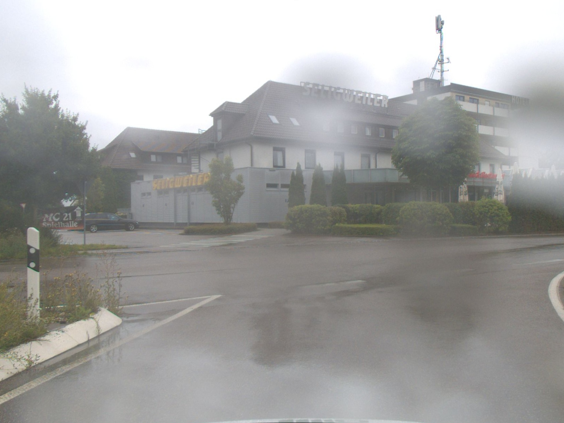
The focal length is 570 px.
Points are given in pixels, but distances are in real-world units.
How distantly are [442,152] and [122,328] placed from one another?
2701 centimetres

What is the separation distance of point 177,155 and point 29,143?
52.4m

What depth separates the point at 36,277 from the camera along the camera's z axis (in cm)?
669

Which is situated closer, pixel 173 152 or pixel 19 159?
pixel 19 159

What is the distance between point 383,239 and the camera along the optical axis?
25.3 meters

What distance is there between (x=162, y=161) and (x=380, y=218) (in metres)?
45.2

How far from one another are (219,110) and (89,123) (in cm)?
2343

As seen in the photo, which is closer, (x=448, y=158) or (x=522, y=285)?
(x=522, y=285)

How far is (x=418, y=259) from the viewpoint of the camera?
15.1m

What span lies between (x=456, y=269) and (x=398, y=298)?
426 centimetres

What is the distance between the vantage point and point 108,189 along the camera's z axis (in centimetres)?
5883

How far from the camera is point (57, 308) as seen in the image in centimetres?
672

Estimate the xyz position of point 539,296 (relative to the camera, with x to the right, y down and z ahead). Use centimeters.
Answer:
(407, 128, 894)

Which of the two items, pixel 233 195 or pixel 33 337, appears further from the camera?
pixel 233 195

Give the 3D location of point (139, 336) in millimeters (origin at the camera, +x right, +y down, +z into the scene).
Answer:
(-1713, 1431, 6897)

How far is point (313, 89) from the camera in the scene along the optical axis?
5172 centimetres

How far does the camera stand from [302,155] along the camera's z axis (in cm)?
4675

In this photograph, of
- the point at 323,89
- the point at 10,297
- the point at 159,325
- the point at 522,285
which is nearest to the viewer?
the point at 10,297

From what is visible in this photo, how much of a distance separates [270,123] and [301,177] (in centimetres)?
1042

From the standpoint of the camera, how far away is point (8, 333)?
5561mm

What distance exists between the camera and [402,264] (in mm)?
13854

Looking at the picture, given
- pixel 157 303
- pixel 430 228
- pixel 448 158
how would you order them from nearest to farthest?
1. pixel 157 303
2. pixel 430 228
3. pixel 448 158

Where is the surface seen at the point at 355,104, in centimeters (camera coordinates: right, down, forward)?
(724, -1005, 5573)
